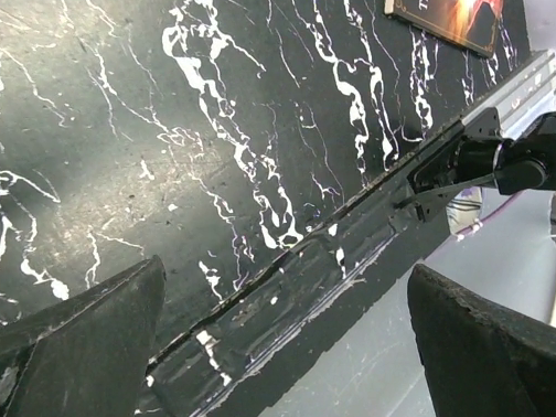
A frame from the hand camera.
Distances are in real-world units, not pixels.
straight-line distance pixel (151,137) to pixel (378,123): 9.9 in.
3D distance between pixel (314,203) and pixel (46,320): 13.7 in.
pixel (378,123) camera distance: 18.3 in.
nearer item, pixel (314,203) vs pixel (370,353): Pixel (314,203).
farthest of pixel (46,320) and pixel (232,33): Pixel (232,33).
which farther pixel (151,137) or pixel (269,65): Pixel (269,65).
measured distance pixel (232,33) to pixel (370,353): 14.9 in.
